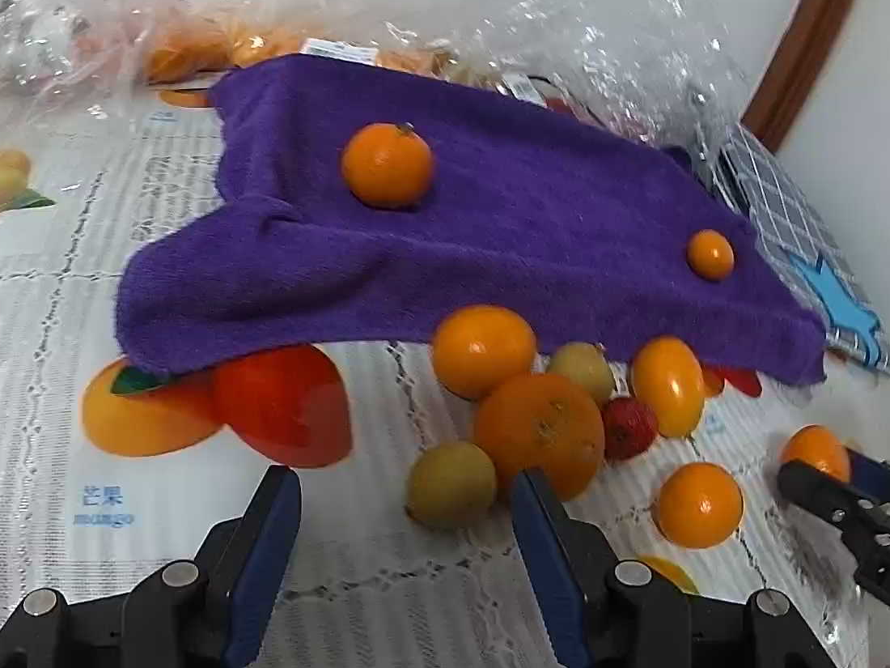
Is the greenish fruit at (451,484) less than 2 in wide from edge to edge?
Yes.
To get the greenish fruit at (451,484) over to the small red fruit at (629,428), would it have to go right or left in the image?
Right.
